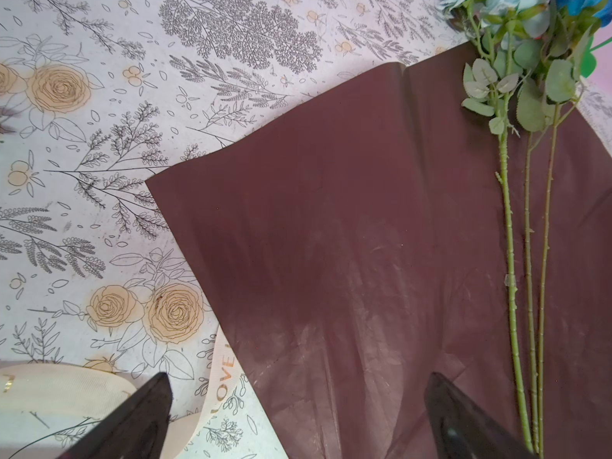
- Please estimate the fingertips' distance from the green stem seen at x=556, y=113. I need it in cm. Round it. Just the number.
= 43
- how far left or right do the fingers have to go to be in line with the cream lettered ribbon seen at x=51, y=388
I need it in cm. Round it.
= left by 15
- Estimate the left/right move needed to align the gripper with the dark red wrapping paper seen at x=337, y=225. I need it in cm. Round it.
= right by 4
- vertical offset, wrist-cam image, gripper line to the cream lettered ribbon seen at x=51, y=388
I need it in cm. Round it.
= down by 6
- Compute the depth of the cream lettered ribbon seen at x=51, y=388 in camera coordinates. I need it in cm. Round it. Just the number.
= 16
